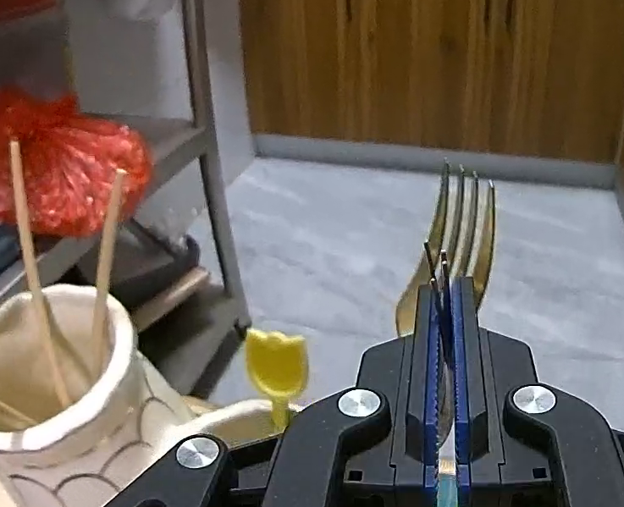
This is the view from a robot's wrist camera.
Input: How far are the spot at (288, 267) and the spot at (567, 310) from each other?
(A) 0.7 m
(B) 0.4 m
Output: A
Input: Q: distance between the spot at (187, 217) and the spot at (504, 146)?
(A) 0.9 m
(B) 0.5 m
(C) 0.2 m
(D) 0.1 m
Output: A
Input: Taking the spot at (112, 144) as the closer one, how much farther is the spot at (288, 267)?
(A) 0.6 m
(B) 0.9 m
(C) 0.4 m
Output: A
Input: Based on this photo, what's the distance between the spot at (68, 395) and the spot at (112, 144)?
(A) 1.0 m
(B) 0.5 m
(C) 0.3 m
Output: B
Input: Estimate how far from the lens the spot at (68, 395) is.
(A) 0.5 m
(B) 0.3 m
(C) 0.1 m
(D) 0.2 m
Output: D
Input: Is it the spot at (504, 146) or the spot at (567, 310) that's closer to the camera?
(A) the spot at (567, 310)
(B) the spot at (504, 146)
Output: A
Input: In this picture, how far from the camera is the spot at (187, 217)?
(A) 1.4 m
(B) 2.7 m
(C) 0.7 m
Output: A
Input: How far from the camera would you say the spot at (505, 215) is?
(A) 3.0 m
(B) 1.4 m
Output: B
